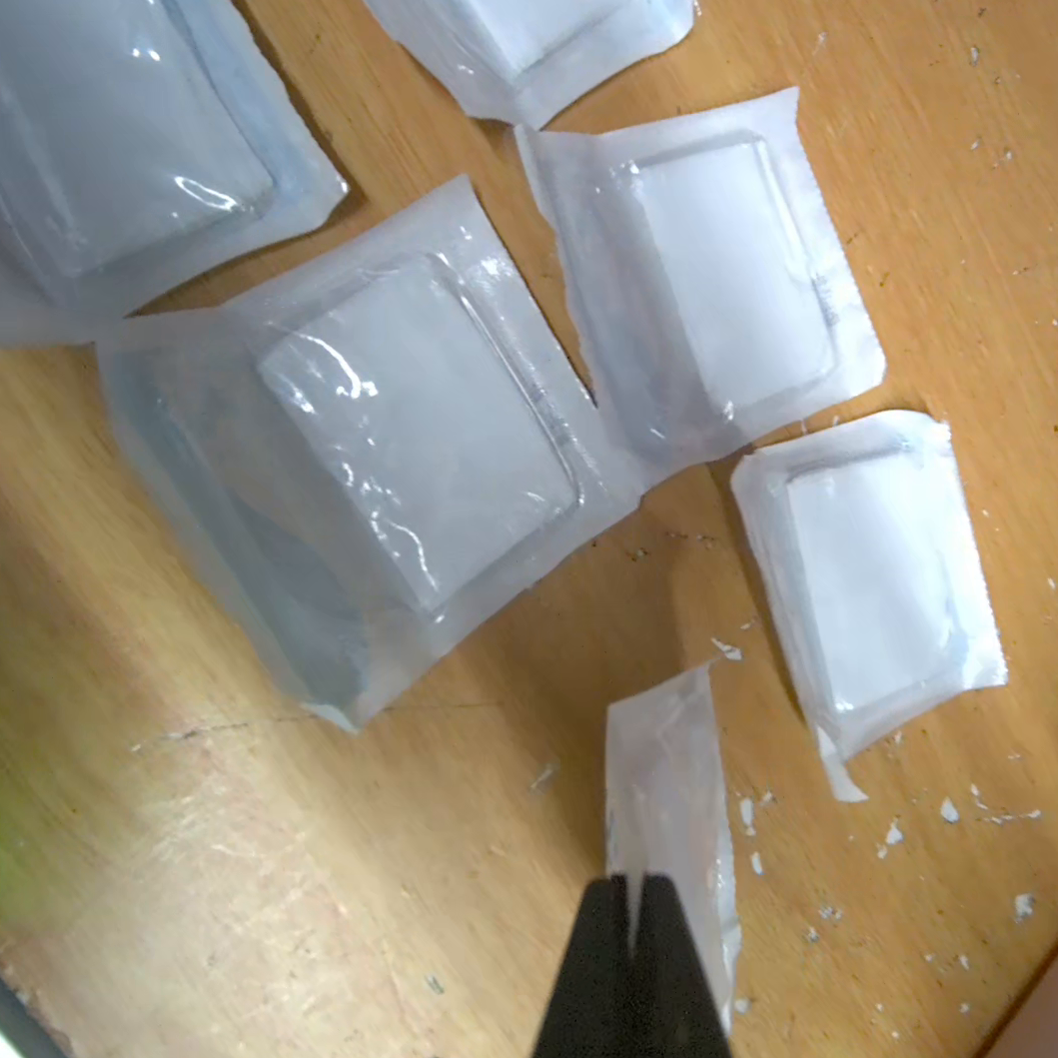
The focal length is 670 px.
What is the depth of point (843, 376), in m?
0.230
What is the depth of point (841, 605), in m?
0.225
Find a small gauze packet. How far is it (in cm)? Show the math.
Position in the image: (855, 513)
Opposite edges: (831, 429), (920, 713)
Apparent size = √((920 − 831)² + (713 − 429)²) = 298 px
Physical size ≈ 9.7 cm
Depth = focal length × physical size / apparent size = 670 × 9.7 / 298 = 21.8 cm
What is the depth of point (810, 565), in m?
0.223
